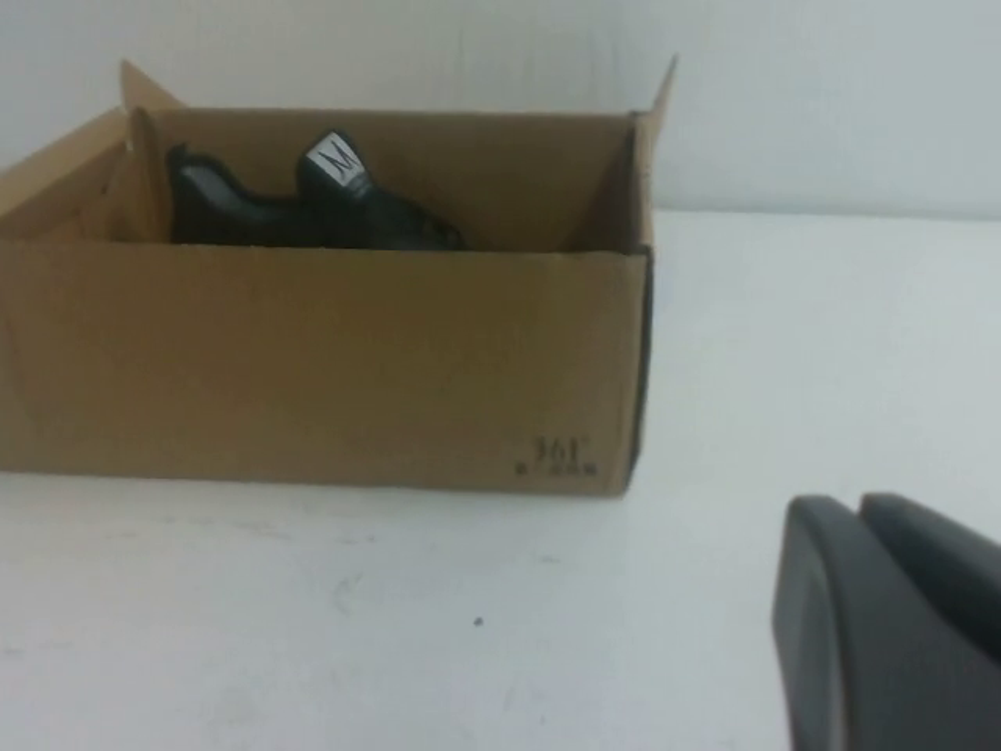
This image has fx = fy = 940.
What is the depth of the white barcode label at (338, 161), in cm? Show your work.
Physical size ≈ 2.8 cm
Edges: (319, 142), (354, 177)
Size in the image = √((354 - 319)² + (177 - 142)²) = 49 px
Distance from the camera = focal length × physical size / size in the image = 940 × 2.8 / 49 = 53.7 cm
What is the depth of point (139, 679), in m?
0.35
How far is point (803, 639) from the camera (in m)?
0.11
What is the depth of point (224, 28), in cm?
72.1
